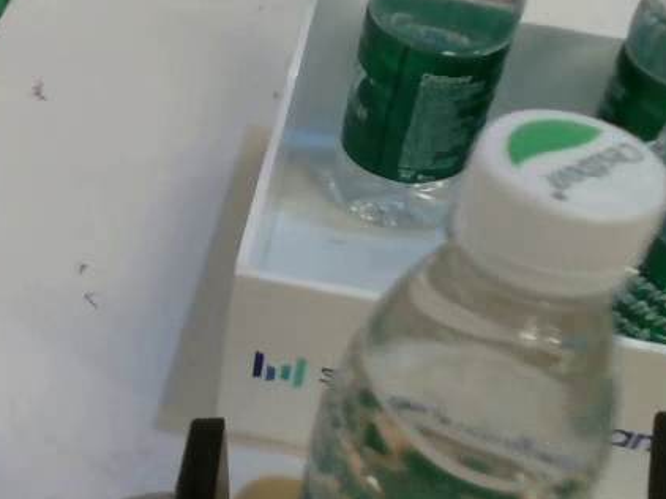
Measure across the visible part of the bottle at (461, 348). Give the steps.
True size ≈ 4.9 cm
Edge pixels: (373, 312), (612, 410)
Size in the image = √((612 - 373)² + (410 - 312)²) = 258 px
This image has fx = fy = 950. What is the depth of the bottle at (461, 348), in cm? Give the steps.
Distance = focal length · true size / size in the image = 950 · 4.9 / 258 = 18.0 cm
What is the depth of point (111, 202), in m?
0.436
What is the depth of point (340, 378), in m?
0.198
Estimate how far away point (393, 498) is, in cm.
18.6
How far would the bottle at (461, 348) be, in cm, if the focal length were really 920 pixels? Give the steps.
Distance = focal length · true size / size in the image = 920 · 4.9 / 258 = 17.5 cm
